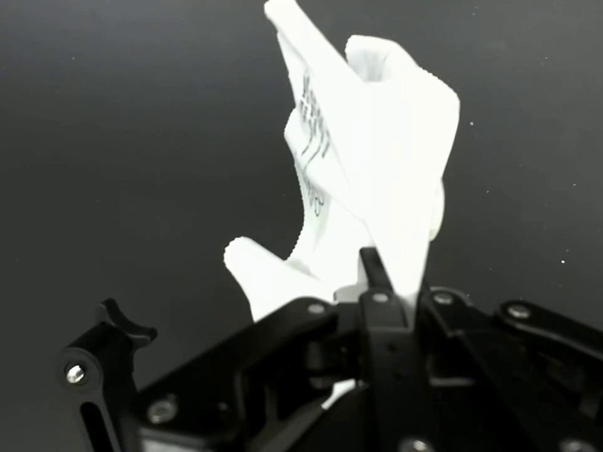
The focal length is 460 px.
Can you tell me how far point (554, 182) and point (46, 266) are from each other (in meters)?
0.487

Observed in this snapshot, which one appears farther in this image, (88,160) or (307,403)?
(88,160)

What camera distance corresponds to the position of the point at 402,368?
9.1 centimetres

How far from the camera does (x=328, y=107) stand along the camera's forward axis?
16.3 centimetres

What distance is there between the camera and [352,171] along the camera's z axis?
162 millimetres

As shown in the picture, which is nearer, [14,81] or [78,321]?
[14,81]

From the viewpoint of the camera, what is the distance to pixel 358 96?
0.161 metres

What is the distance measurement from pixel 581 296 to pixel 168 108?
16.09 inches

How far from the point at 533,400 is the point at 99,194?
1.442ft

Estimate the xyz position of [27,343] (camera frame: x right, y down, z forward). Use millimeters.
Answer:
(-289, 125, 488)

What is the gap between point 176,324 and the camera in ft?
1.517

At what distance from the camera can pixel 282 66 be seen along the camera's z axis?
1.324 ft

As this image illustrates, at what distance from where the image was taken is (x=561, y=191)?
0.394 meters

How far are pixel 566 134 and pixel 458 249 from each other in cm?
13.0

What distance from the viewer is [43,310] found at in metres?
0.478

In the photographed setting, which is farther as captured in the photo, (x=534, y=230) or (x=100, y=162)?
(x=100, y=162)

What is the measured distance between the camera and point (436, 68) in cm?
38.8

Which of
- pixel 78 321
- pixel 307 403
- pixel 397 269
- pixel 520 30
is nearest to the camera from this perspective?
pixel 307 403

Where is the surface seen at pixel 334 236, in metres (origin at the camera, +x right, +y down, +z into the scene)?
(0.012, 0.004, 0.172)

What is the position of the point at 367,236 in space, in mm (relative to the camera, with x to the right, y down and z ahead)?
(24, 4, 166)

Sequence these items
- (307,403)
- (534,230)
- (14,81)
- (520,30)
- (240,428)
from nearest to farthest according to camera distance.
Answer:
(240,428), (307,403), (520,30), (534,230), (14,81)

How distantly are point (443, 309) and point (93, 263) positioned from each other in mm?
418

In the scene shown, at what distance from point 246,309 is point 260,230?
0.265 ft
